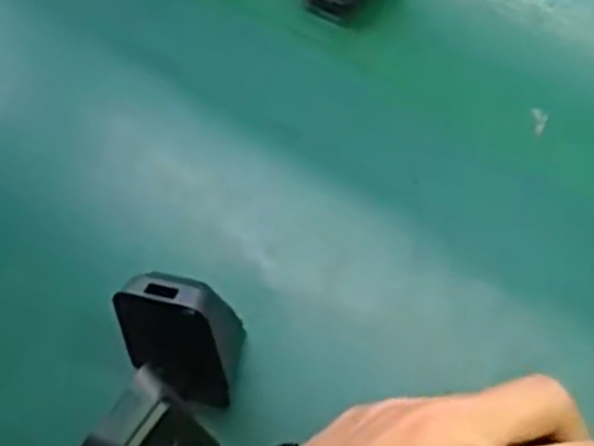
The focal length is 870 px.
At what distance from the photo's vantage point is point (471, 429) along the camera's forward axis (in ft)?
0.844

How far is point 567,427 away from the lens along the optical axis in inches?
10.85

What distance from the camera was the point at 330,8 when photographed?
0.509m

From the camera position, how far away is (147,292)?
0.350m

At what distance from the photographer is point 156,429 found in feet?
1.078

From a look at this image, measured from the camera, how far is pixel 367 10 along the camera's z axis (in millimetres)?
507

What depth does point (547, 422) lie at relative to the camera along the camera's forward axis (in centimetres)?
27.3

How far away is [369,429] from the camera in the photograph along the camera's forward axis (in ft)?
0.855

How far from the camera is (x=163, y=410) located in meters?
0.330
